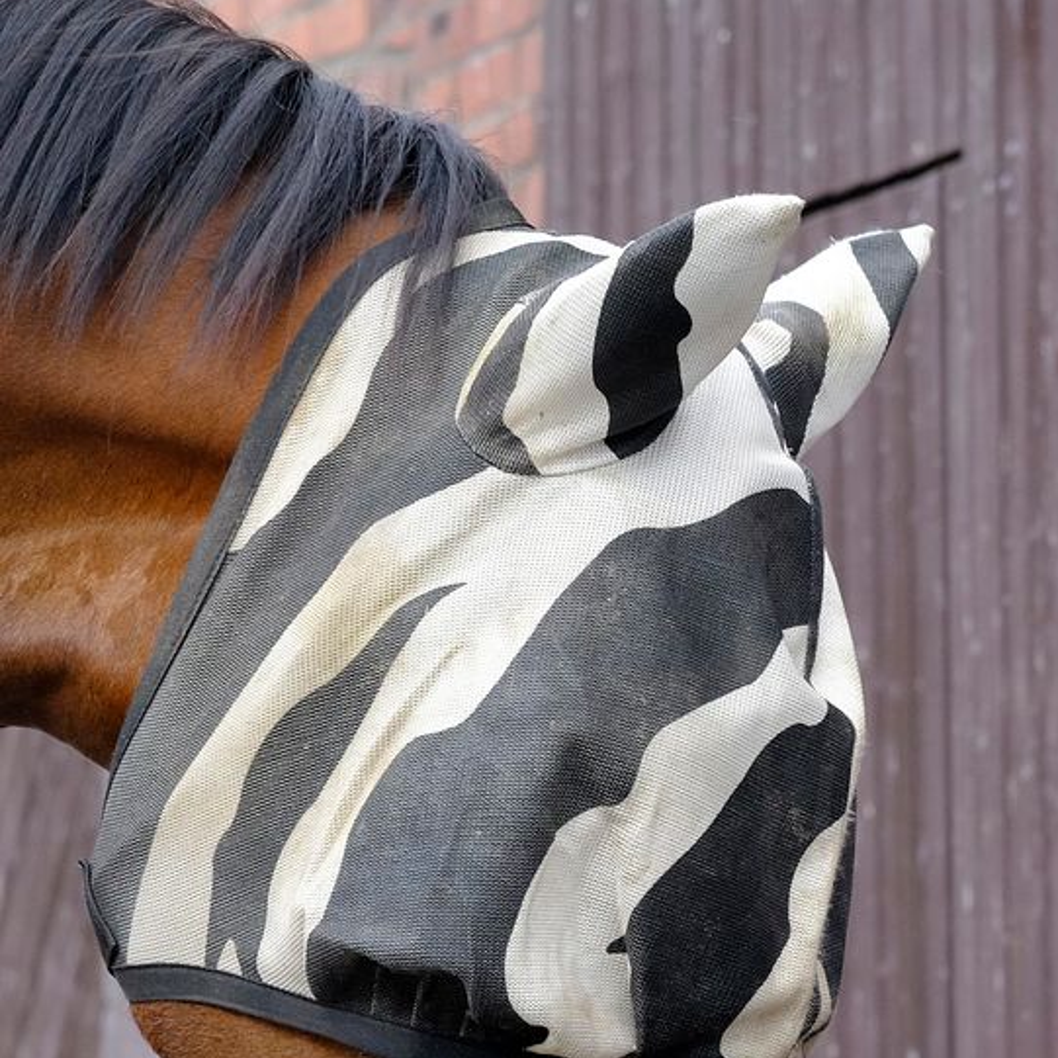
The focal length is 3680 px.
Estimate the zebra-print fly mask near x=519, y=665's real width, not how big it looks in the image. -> about 29.1 centimeters
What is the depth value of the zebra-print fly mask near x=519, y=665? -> about 150.5 centimeters
